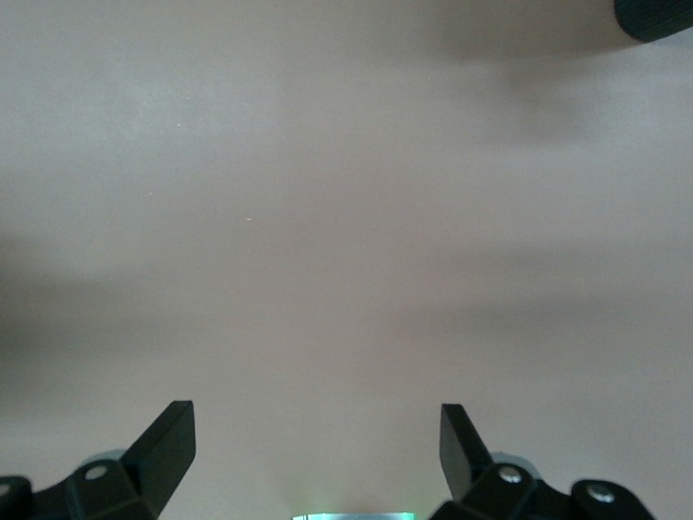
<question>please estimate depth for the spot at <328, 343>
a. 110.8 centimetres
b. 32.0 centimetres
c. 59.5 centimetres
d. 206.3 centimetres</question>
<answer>c.</answer>
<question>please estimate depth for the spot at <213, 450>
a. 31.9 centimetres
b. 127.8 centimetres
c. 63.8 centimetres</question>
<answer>c.</answer>
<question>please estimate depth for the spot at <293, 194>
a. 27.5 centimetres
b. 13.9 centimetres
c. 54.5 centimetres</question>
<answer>c.</answer>
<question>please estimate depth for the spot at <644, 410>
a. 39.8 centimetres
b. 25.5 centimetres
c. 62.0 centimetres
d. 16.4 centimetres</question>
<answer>c.</answer>
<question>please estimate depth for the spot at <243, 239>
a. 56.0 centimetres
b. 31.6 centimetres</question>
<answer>a.</answer>
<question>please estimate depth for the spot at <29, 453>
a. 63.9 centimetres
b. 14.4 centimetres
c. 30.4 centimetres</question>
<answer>a.</answer>
